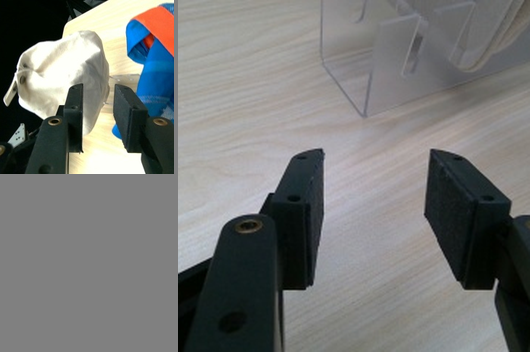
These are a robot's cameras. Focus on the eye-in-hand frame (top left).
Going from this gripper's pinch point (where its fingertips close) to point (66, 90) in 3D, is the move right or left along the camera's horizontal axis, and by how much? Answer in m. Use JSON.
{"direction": "left", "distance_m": 0.038}

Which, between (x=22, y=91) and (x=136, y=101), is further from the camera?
(x=22, y=91)

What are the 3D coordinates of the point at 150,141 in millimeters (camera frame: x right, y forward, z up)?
(25, 61, -21)

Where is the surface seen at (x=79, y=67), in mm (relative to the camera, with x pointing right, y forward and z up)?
(-11, 230, 29)

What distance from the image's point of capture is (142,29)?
0.711 ft

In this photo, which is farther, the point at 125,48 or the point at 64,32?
the point at 64,32

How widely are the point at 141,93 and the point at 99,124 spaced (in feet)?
0.913

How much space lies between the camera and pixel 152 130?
0.212ft

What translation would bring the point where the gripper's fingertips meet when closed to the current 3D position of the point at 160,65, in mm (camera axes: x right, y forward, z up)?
(79, 74, 32)

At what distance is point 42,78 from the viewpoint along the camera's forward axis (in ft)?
0.758

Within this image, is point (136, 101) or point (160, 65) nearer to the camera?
point (136, 101)

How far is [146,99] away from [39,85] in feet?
0.490

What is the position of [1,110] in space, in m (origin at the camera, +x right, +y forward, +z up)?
(-0.645, 1.171, -0.177)

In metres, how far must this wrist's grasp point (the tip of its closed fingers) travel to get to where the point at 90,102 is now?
0.139

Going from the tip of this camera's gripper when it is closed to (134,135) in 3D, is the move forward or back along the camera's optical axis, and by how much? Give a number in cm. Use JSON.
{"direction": "back", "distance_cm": 3.6}

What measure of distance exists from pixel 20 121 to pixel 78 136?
4.411 feet

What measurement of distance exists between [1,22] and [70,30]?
80.5 centimetres

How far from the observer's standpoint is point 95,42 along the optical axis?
0.261m

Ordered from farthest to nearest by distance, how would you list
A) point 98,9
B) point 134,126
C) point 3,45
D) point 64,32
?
1. point 3,45
2. point 64,32
3. point 98,9
4. point 134,126

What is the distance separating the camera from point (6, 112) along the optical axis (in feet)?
3.938

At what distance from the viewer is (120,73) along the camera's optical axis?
0.433 metres

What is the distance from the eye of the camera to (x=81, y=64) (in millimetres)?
232

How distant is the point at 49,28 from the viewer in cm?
150.6

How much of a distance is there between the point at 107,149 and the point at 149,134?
1.251 feet

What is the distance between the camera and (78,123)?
76 millimetres

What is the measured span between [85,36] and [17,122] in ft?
3.966

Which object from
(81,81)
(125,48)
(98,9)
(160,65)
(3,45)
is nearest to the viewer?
(160,65)
